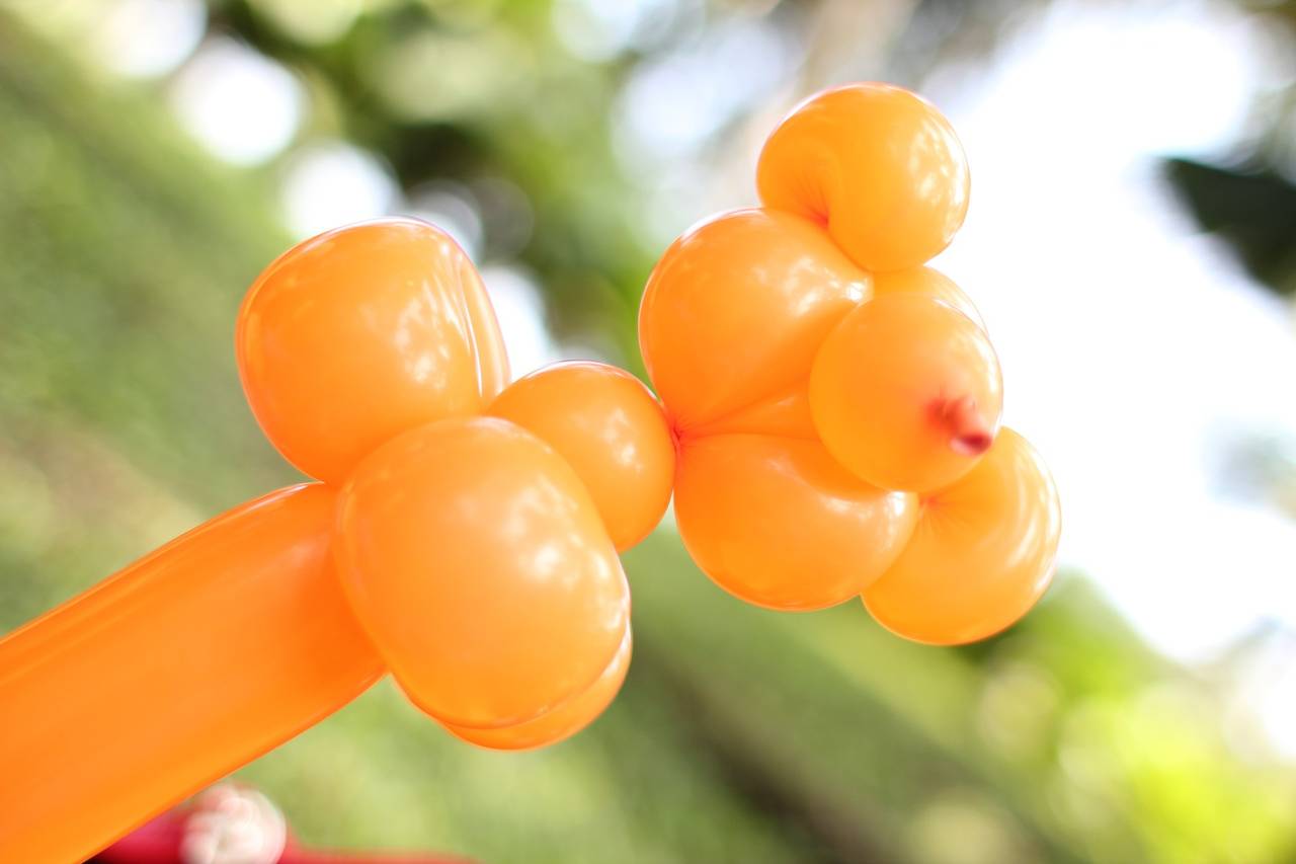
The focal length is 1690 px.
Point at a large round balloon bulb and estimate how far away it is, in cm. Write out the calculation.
Pixel: (480, 571)
Opposite edges: (399, 436), (560, 703)
Size in the image = √((560 - 399)² + (703 - 436)²) = 312 px
Actual size ≈ 6.6 cm
Depth = focal length · actual size / size in the image = 1690 · 6.6 / 312 = 35.8 cm
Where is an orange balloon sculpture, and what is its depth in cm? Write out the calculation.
Pixel: (845, 384)
Opposite edges: (791, 115), (899, 633)
Size in the image = √((899 - 791)² + (633 - 115)²) = 529 px
Actual size ≈ 12.7 cm
Depth = focal length · actual size / size in the image = 1690 · 12.7 / 529 = 40.6 cm
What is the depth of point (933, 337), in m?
0.37
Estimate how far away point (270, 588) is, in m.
0.39
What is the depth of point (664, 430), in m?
0.41
